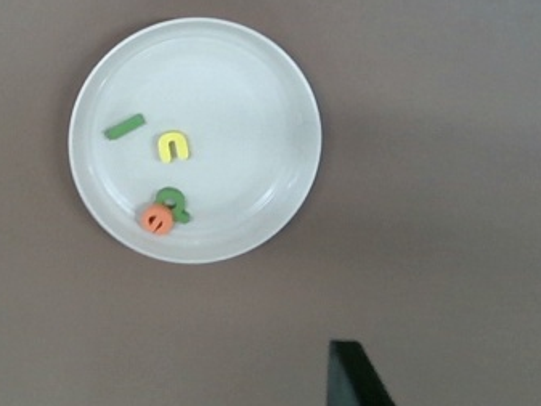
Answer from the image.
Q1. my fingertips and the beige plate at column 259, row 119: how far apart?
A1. ~35.4cm

